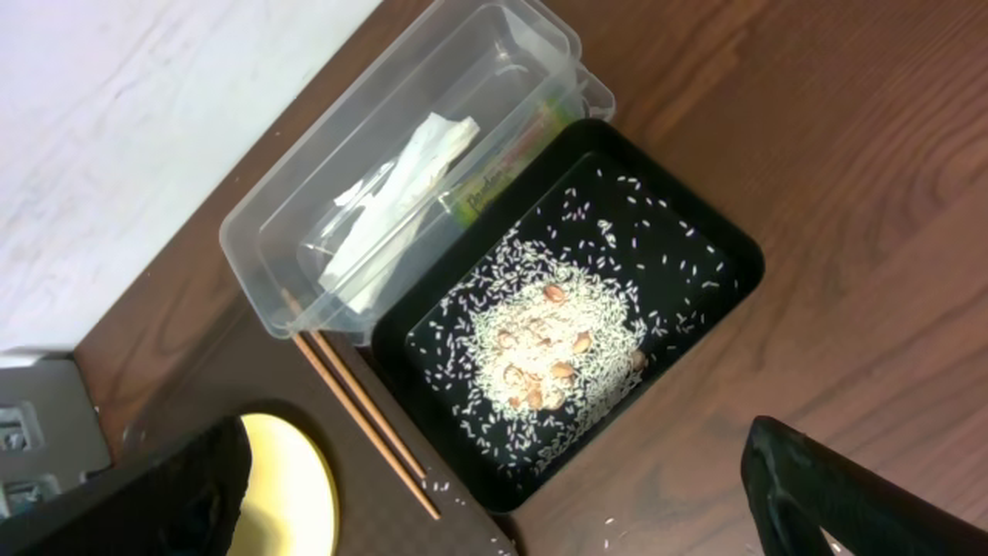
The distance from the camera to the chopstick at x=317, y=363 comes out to 19.0 inches.
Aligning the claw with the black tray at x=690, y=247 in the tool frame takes 6.0 inches right and 2.7 inches down.
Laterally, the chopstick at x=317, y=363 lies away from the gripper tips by 6.6 inches left.
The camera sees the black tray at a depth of 15.1 inches.
